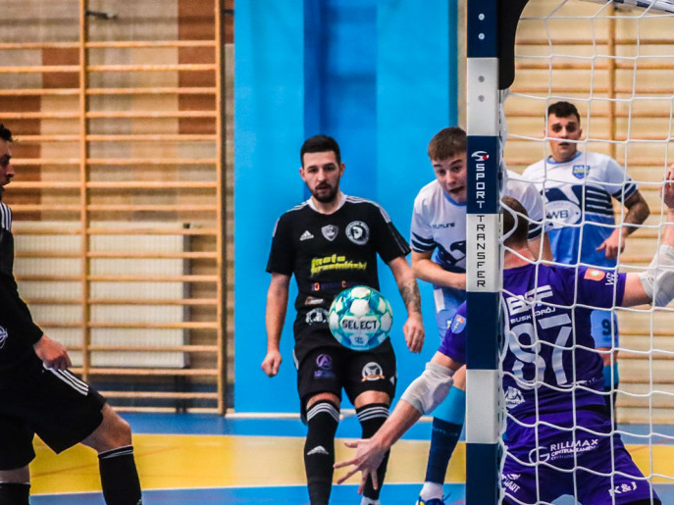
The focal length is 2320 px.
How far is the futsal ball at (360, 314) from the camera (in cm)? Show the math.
Opposite edges: (360, 285), (360, 351)
Real size ~ 28.8 cm
Size in pixels = 351 - 285 = 66 px
Distance = focal length * real size / size in pixels = 2320 * 28.8 / 66 = 1012.4 cm
